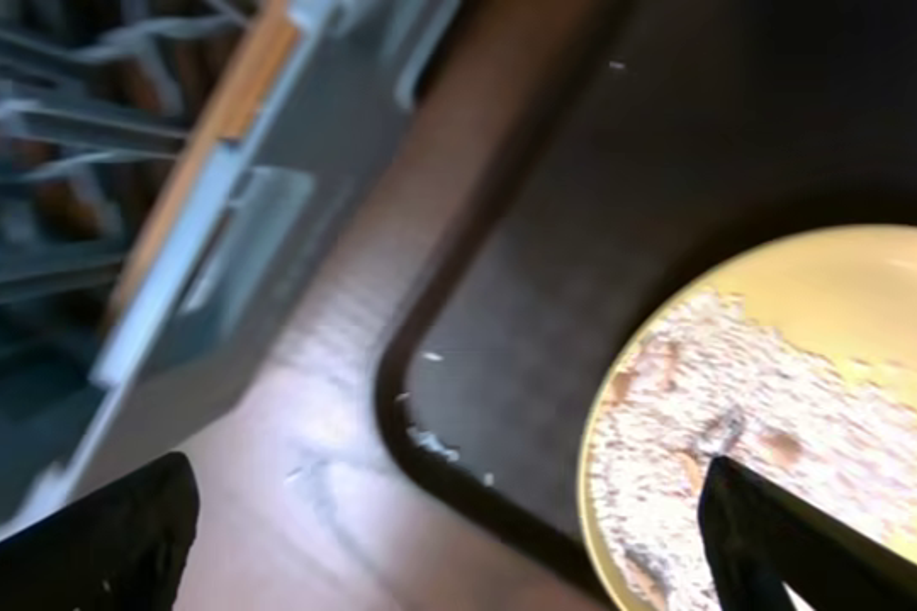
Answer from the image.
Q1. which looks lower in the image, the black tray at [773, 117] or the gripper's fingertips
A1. The gripper's fingertips

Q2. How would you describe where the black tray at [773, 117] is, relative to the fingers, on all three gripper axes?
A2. Right by 4.7 in; up by 2.0 in; forward by 5.3 in

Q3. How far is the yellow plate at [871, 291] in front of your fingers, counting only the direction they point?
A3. 4.3 in

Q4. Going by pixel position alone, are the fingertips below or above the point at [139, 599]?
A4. Above

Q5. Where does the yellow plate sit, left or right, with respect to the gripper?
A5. Right

